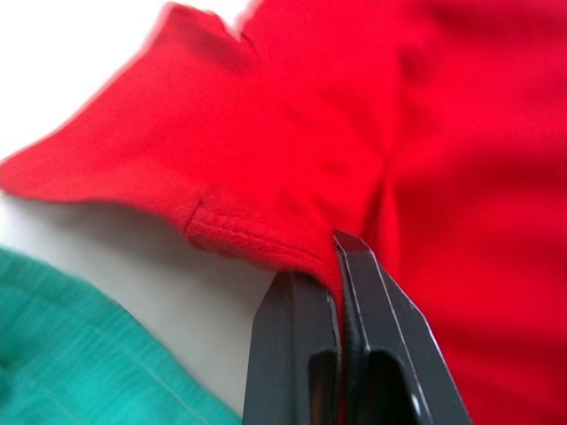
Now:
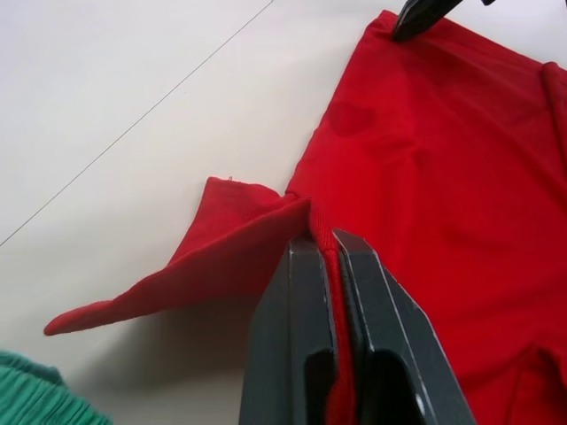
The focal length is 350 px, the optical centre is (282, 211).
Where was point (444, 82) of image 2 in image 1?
out of view
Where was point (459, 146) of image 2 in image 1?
out of view
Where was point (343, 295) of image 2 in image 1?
on the gripper
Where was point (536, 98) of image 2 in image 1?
out of view
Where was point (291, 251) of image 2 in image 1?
on the gripper
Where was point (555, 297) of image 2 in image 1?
out of view
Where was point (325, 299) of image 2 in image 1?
on the gripper
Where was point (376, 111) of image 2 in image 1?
out of view
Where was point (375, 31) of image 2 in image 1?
out of view
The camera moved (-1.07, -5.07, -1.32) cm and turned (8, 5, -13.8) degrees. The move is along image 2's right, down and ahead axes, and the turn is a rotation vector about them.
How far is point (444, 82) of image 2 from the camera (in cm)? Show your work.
Same point in image 1: out of view, so can't triangulate
Depth by eye: about 29.6 cm
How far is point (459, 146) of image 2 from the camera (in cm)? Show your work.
Same point in image 1: out of view, so can't triangulate
Depth by eye: about 25.2 cm
